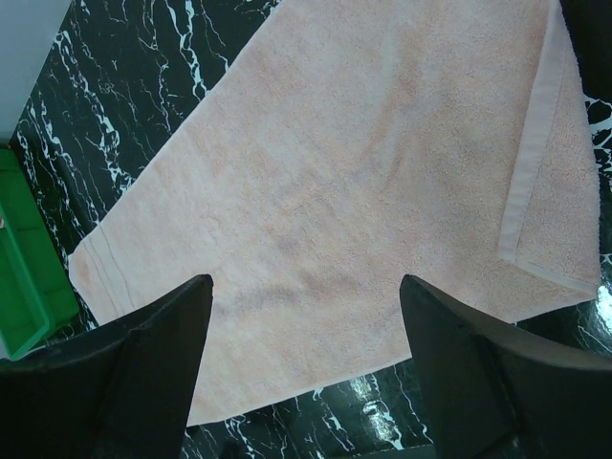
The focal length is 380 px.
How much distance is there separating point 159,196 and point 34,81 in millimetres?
363

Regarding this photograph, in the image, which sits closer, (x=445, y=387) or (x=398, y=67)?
(x=445, y=387)

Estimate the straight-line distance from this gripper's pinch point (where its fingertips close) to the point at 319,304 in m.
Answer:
0.237

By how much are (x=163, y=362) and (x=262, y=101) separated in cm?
32.4

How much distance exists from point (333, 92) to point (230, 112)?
0.416ft

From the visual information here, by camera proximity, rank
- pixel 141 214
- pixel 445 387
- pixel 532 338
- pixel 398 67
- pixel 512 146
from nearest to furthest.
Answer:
pixel 532 338 → pixel 445 387 → pixel 512 146 → pixel 398 67 → pixel 141 214

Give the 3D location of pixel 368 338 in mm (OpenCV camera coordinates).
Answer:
(56, 99, 357)

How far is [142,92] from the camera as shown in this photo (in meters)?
0.482

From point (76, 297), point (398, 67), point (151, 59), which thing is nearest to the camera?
point (398, 67)

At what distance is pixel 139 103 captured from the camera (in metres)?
0.489

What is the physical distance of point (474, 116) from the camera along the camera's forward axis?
0.898 feet

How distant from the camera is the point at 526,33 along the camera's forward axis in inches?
9.74

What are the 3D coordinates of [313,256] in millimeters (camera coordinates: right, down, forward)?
(3, 23, 374)

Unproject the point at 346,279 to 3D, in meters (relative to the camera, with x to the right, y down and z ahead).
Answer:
(0.035, 0.044, 0.358)

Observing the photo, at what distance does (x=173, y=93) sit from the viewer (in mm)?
451

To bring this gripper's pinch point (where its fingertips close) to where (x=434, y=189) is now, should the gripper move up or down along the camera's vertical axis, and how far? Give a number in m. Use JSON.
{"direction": "up", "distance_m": 0.054}

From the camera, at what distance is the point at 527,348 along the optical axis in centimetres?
7.5

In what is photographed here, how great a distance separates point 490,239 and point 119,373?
0.275 meters

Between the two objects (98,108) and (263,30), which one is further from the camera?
(98,108)

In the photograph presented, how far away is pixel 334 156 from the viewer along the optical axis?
342 millimetres

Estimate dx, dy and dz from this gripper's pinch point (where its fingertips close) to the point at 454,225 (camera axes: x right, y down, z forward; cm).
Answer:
(11.6, -2.6, 14.6)

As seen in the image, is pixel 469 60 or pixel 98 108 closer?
pixel 469 60

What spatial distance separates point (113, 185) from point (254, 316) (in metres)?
0.307

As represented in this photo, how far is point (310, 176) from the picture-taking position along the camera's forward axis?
0.360 metres

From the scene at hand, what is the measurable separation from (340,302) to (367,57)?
221 millimetres

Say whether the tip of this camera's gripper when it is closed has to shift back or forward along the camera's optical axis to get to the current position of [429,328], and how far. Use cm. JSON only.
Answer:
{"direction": "back", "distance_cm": 3.6}

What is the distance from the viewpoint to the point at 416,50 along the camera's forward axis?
0.942 ft
